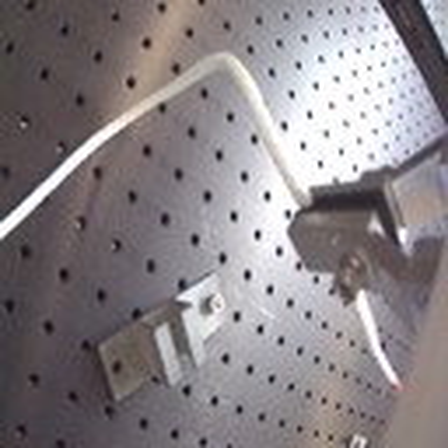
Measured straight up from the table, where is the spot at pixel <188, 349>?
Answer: 2.5 centimeters
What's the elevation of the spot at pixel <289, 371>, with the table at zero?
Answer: 0.0 centimeters
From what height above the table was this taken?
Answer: 21.8 centimeters
